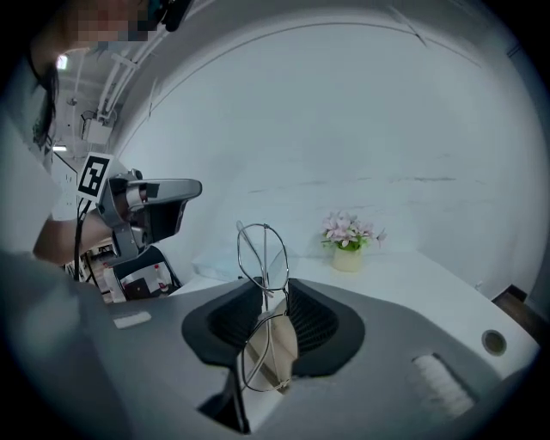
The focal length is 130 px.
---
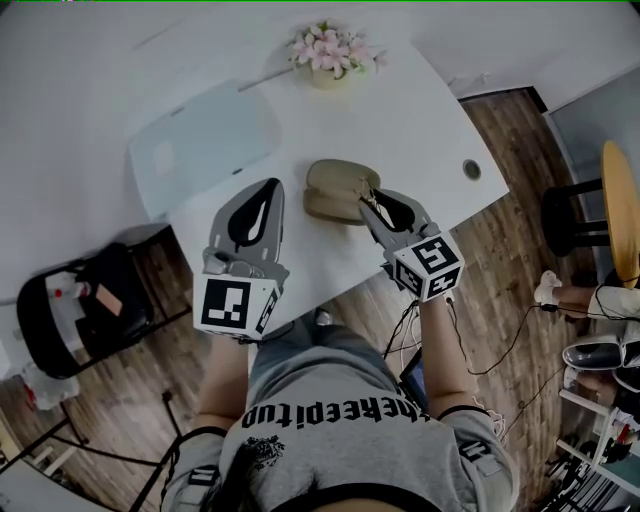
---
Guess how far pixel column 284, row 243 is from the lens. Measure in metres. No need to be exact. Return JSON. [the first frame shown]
{"result_m": 0.57}
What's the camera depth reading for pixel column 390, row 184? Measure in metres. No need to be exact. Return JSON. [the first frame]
{"result_m": 0.39}
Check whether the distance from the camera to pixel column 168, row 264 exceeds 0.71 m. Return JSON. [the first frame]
{"result": true}
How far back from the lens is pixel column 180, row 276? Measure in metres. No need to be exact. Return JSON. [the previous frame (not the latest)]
{"result_m": 0.89}
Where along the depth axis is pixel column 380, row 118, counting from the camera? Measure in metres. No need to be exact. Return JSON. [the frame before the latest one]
{"result_m": 0.36}
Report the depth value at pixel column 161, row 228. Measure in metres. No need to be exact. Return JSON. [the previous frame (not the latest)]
{"result_m": 0.17}
